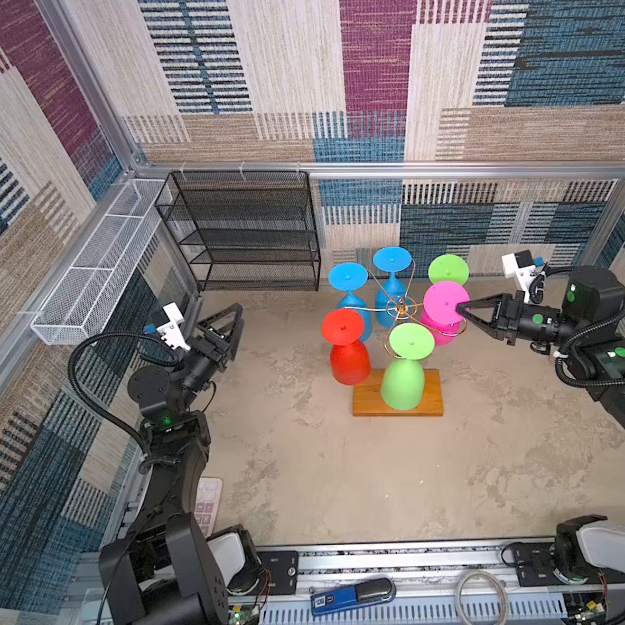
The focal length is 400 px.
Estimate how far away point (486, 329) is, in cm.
63.3
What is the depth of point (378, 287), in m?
0.774
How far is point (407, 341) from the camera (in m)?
0.665
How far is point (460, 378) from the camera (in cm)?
101.1
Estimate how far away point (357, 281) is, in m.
0.759
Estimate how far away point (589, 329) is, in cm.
52.9
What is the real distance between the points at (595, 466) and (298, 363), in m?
0.731
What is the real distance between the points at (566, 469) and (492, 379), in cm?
25.7
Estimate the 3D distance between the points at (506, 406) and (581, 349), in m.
0.453
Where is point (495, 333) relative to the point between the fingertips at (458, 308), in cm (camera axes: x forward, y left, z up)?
-4.8, -4.7, -4.1
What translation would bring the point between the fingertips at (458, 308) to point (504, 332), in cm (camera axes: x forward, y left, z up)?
-6.8, -5.5, -3.8
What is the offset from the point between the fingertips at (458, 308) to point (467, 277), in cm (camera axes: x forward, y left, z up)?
7.8, -3.4, 5.9
